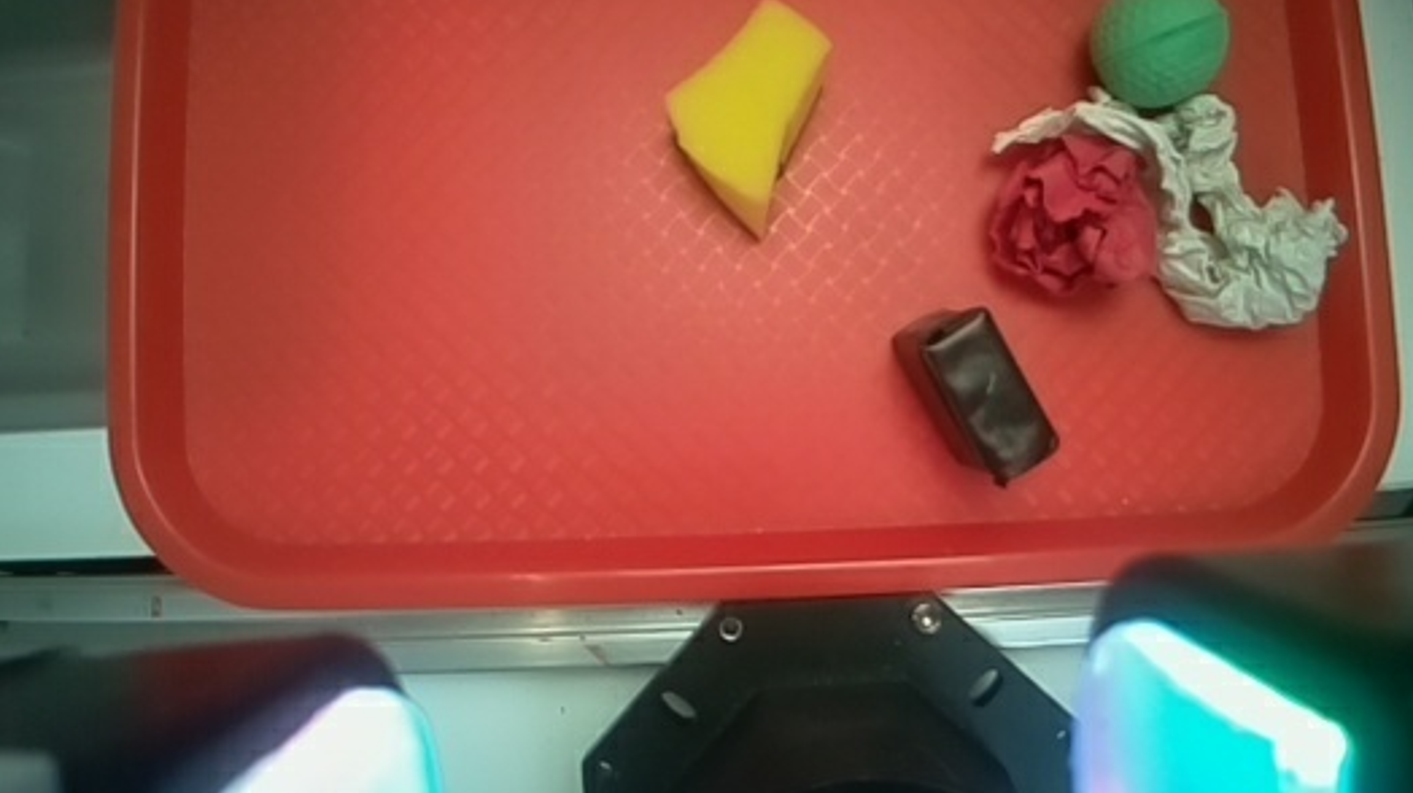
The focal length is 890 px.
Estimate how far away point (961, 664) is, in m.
0.265
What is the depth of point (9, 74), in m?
0.285
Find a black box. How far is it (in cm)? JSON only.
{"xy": [977, 395], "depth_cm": 24.4}
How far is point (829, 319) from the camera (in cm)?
28.6
